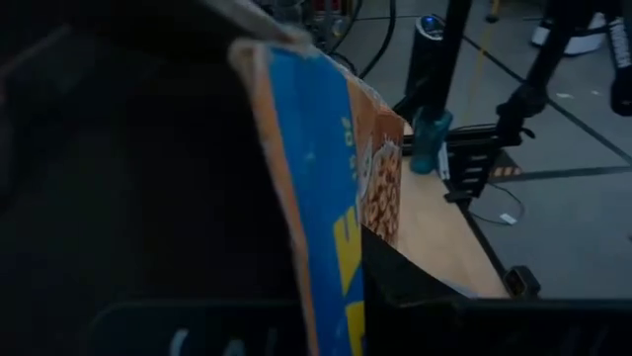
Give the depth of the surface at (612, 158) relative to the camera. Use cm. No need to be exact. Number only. 231
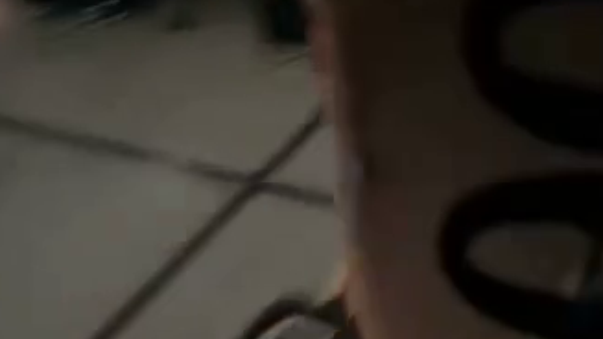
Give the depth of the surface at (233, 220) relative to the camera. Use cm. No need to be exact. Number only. 217
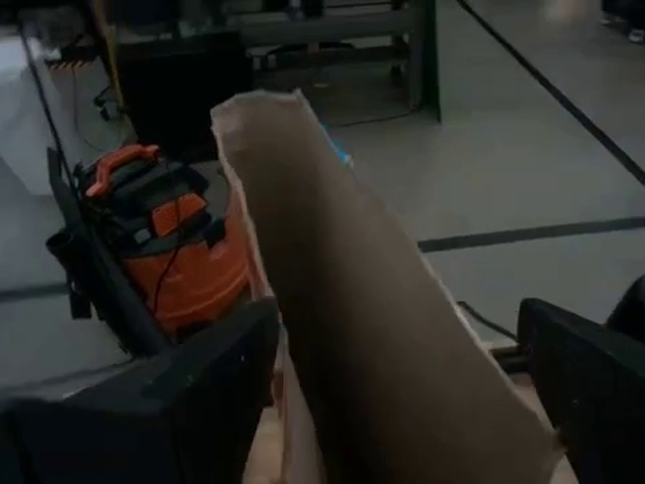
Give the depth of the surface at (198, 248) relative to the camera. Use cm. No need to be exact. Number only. 143
